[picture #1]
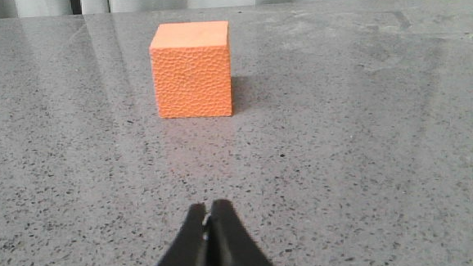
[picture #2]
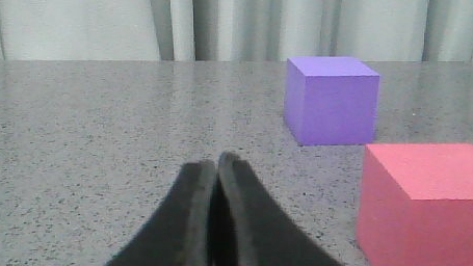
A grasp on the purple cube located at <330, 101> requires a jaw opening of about 8.1 cm.
